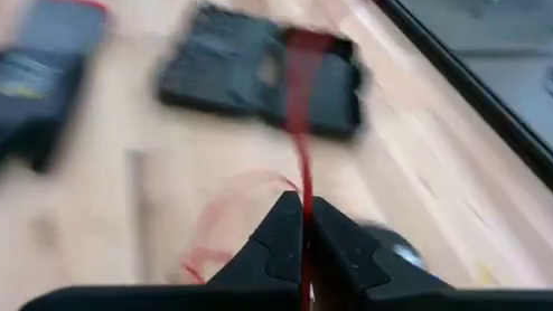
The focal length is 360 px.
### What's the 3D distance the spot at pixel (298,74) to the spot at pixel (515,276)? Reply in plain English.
A string stretched from the spot at pixel (298,74) to the spot at pixel (515,276) would measure 25.2 centimeters.

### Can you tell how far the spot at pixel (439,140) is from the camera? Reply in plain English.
From where the picture was taken, the spot at pixel (439,140) is about 35.4 centimeters away.

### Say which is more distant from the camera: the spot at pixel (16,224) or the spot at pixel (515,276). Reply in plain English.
Of the spot at pixel (16,224) and the spot at pixel (515,276), the one sitting further away is the spot at pixel (515,276).

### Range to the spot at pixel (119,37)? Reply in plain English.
From the lens, the spot at pixel (119,37) is about 35.7 centimeters away.

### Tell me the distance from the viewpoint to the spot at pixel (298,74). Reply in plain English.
The depth of the spot at pixel (298,74) is 37.1 centimeters.

